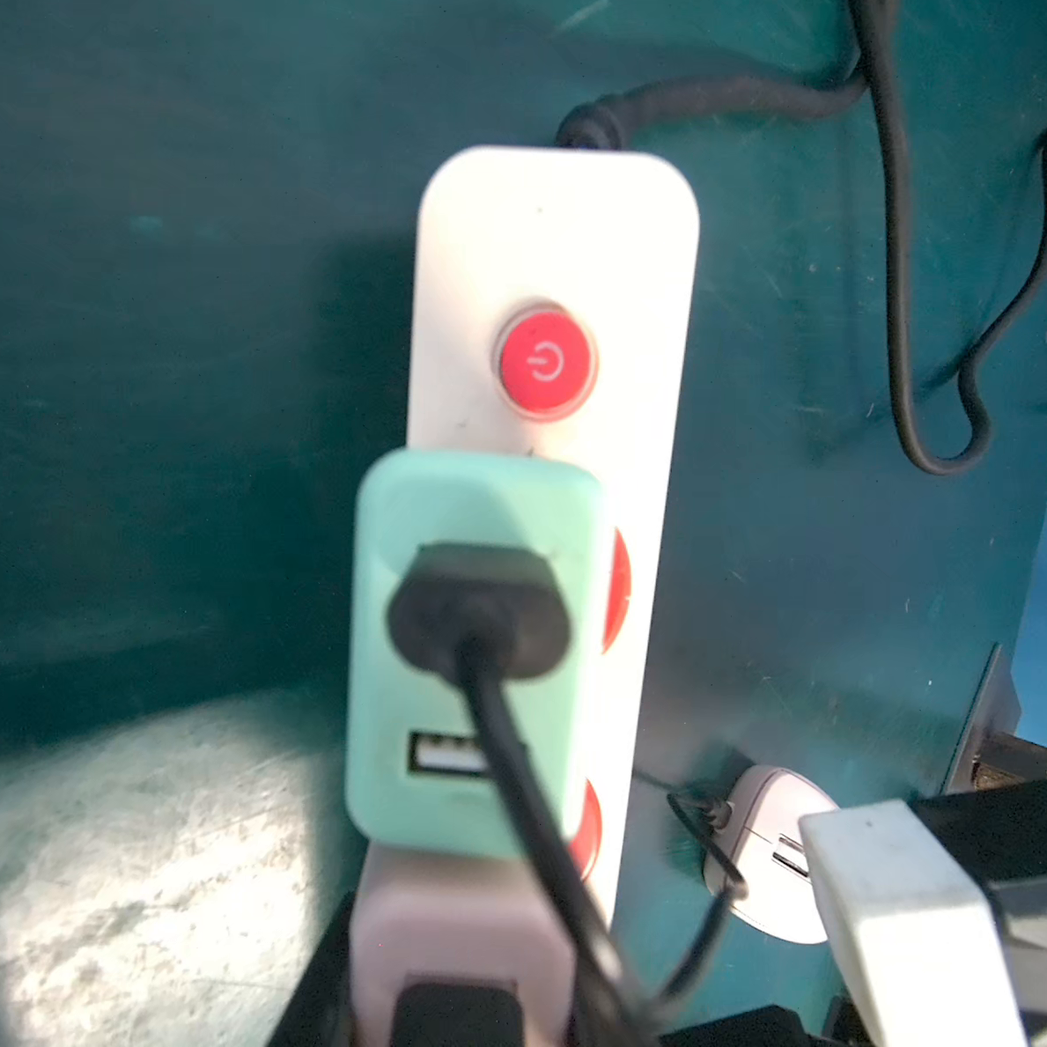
Does the red button at (x=547, y=362) stretch wider than 3 cm? Yes or no?

No.

